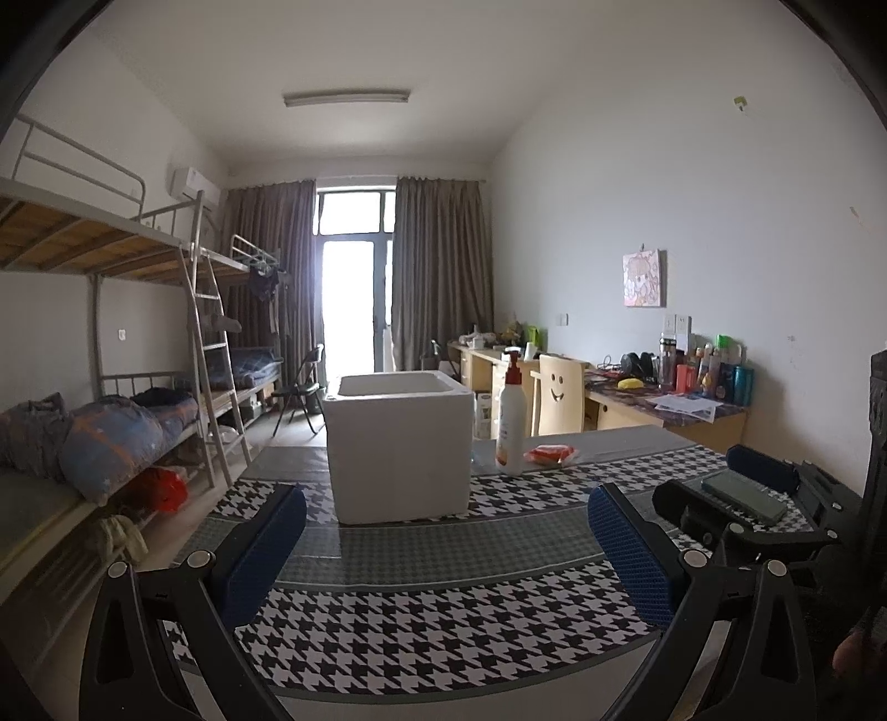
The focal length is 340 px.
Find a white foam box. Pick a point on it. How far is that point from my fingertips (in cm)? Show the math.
Where the fingertips would meet: pixel (445, 475), depth ≈ 13.1 cm
White foam box: pixel (398, 431), depth ≈ 37.9 cm
Forward = object depth - fingertip depth = 37.9 - 13.1 = 24.8 cm
Right of the fingertips ≈ -5.3 cm
Down from the fingertips ≈ 1.6 cm
Distance = √(forward² + right² + down²) = √(24.8² + (-5.3)² + 1.6²) = 25.4 cm
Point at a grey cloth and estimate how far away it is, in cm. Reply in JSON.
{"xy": [442, 259], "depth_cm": 385.4}
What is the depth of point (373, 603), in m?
0.260
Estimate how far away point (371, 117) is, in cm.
262.4
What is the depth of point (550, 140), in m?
2.232
